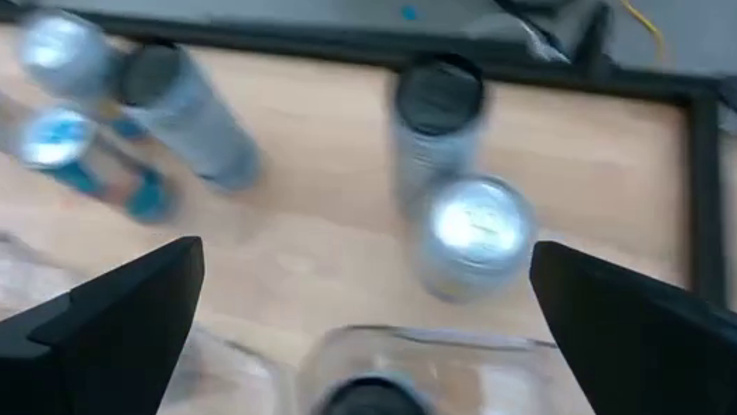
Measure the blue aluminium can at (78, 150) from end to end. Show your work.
Physical size ≈ 12.6 cm
Edge pixels: (26, 125), (170, 195)
Size in pixels = √((170 - 26)² + (195 - 125)²) = 160 px
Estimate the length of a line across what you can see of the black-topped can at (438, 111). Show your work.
Physical size ≈ 7.5 cm
Edge pixels: (438, 56), (438, 183)
Size in pixels = 183 - 56 = 127 px
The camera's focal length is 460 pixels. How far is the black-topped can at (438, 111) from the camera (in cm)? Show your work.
Depth = focal length × physical size / size in pixels = 460 × 7.5 / 127 = 27.2 cm
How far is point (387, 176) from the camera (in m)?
0.404
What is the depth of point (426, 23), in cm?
148.5
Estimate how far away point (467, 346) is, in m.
0.343
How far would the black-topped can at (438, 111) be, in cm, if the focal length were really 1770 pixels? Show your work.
Depth = focal length × physical size / size in pixels = 1770 × 7.5 / 127 = 104.5 cm
